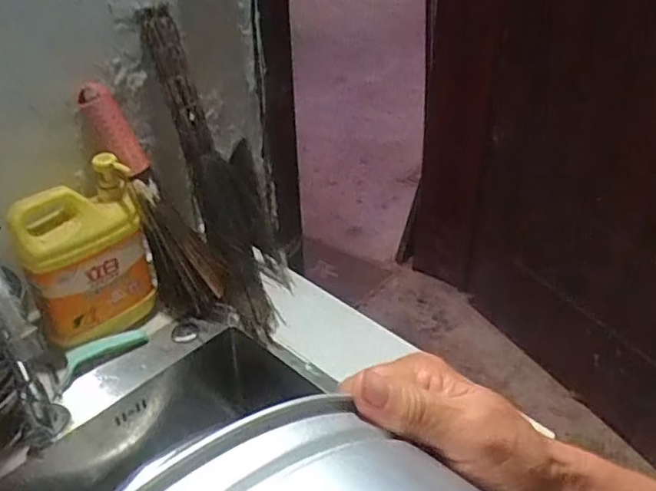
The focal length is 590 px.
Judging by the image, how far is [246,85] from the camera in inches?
35.84

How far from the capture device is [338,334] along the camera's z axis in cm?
81.5

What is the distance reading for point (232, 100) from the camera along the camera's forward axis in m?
0.900

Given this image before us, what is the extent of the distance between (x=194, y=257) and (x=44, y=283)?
0.187 meters

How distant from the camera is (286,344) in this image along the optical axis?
79.4 cm

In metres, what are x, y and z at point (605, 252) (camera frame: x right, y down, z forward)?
(0.601, 0.016, 1.283)

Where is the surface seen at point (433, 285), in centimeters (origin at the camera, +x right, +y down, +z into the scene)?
(38.1, 14.5, 213.9)

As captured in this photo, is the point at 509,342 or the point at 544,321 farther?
the point at 509,342

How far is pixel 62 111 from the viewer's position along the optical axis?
0.711 m

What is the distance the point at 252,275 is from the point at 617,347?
103.3 centimetres

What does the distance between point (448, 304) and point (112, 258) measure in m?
1.509

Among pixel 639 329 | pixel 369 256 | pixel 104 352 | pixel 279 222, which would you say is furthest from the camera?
pixel 369 256

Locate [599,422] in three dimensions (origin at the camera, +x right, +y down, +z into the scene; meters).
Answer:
(0.724, 0.472, 1.582)

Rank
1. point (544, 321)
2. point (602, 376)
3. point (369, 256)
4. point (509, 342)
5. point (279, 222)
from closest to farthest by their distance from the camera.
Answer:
1. point (279, 222)
2. point (602, 376)
3. point (544, 321)
4. point (509, 342)
5. point (369, 256)

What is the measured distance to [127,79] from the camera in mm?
753

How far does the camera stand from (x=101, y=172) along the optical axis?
715 millimetres

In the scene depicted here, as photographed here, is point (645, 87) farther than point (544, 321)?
No

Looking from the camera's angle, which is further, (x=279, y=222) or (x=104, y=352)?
(x=279, y=222)

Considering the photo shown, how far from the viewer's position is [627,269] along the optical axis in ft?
4.193

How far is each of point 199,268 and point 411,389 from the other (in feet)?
1.940

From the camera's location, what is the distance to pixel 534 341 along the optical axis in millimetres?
1761

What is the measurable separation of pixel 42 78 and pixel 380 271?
183.3 centimetres

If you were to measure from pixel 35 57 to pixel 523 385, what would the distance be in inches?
59.62
